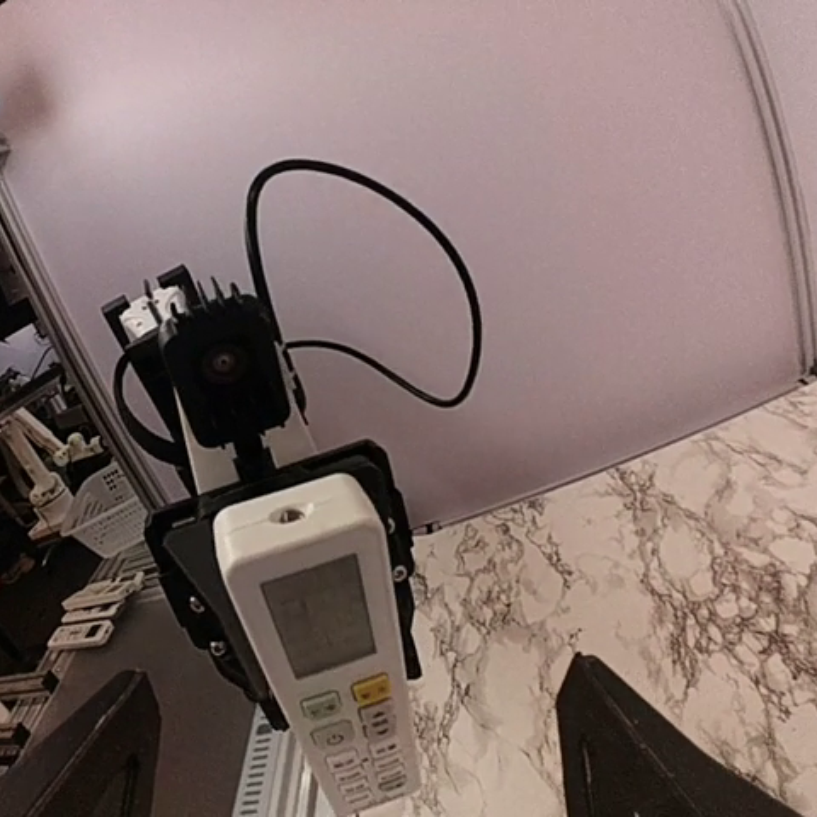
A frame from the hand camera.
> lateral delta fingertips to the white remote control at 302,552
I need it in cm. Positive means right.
-1.1
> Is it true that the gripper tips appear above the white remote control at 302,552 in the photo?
no
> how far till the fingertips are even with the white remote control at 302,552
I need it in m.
0.030
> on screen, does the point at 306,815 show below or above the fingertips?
below
